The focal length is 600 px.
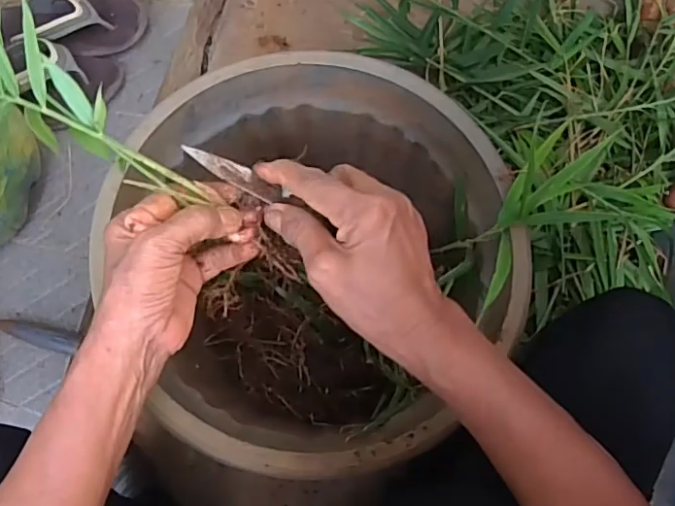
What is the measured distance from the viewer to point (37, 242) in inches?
26.93

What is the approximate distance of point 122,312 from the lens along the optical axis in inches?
12.83

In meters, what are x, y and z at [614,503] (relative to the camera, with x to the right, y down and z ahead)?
(0.181, 0.140, 0.319)

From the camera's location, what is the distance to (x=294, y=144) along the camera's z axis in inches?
26.54

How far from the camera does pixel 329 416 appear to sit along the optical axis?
0.661 meters

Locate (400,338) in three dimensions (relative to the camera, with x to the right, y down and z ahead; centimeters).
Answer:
(3.7, 4.8, 34.1)

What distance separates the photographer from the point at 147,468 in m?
0.708

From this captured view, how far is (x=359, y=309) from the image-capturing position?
1.116ft

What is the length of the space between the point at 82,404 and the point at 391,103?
0.416m

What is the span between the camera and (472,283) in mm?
566

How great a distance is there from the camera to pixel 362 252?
334 mm

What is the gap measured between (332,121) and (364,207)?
33.8cm

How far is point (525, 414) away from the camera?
329 millimetres

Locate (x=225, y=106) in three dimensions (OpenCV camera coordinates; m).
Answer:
(-0.107, -0.151, 0.590)

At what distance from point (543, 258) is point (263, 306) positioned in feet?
1.252
